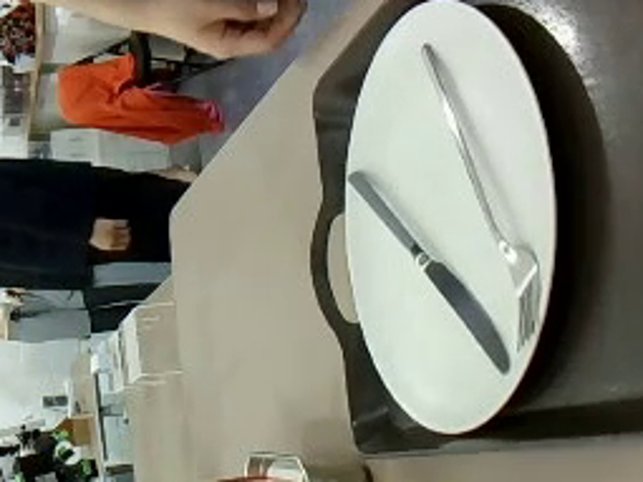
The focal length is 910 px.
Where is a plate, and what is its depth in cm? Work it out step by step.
Pixel: (437, 372)
Opposite edges: (451, 1), (451, 432)
Apparent size = 432 - 1 = 431 px
Physical size ≈ 25.3 cm
Depth = focal length * physical size / apparent size = 910 * 25.3 / 431 = 53.4 cm
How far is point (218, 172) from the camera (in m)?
1.08
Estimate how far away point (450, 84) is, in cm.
52.1
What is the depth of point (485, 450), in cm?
53.6
